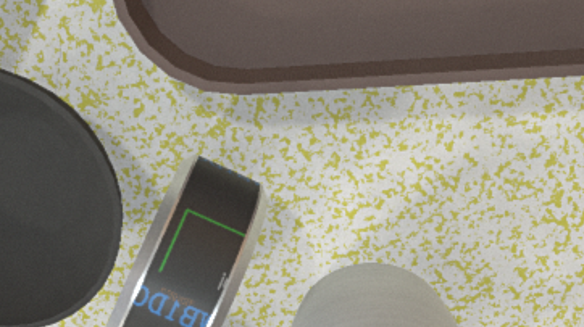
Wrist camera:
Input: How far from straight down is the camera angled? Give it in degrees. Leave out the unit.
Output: 21
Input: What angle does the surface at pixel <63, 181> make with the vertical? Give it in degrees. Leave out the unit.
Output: 90
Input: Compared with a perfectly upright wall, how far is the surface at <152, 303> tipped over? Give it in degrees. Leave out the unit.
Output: 78
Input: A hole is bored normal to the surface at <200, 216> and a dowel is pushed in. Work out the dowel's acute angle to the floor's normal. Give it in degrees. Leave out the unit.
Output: 57
